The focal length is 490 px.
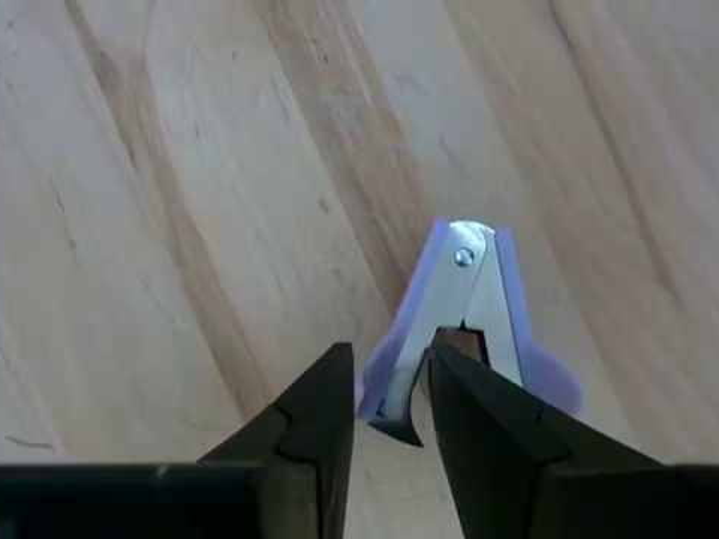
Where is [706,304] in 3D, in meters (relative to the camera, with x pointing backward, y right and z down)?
(-0.126, 0.089, 0.009)

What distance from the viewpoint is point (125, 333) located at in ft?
0.408

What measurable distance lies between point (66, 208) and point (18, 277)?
22mm

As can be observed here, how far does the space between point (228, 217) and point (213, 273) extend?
1.5 cm

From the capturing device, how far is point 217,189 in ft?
0.413

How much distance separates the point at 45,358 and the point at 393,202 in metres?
0.100

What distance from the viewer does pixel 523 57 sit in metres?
0.128

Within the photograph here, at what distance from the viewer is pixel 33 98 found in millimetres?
126

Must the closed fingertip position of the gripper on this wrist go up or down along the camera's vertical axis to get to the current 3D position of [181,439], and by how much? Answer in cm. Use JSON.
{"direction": "down", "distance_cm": 2.4}

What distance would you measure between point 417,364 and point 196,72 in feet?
0.309

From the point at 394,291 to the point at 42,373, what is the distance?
0.095 meters

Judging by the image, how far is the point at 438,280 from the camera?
111mm

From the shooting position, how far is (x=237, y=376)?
0.124 meters

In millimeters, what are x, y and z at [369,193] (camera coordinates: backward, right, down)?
(-126, 2, -20)

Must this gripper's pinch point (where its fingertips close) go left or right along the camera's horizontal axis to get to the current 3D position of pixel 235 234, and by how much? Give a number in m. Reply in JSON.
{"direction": "left", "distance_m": 0.039}

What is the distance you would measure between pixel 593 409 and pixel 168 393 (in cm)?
11.0

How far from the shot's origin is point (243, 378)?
4.90 inches

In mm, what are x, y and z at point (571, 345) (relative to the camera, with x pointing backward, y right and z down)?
(-126, 54, 19)

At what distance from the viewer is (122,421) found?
0.124m

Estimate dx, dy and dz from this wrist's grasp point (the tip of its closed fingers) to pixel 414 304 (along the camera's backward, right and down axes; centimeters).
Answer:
(-0.1, 0.6, -1.2)

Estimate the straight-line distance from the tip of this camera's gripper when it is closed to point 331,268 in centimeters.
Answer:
2.9

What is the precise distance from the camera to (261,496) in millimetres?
36
